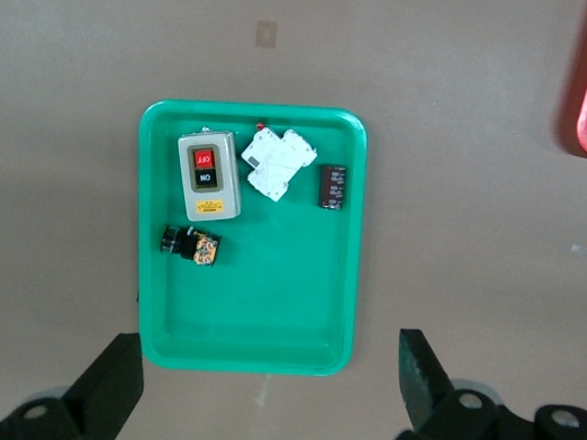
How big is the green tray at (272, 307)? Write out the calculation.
Actual span ≈ 33.0 cm
Edge pixels: (241, 370), (255, 104)
Apparent span = √((255 - 241)² + (370 - 104)²) = 266 px
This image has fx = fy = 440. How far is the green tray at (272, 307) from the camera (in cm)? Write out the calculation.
Distance from the camera = focal length × actual span / apparent span = 440 × 33.0 / 266 = 54.6 cm
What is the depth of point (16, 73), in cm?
51.8
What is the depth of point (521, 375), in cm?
57.1
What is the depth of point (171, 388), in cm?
57.9
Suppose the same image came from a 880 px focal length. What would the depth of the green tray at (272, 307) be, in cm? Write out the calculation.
Distance from the camera = focal length × actual span / apparent span = 880 × 33.0 / 266 = 109.2 cm
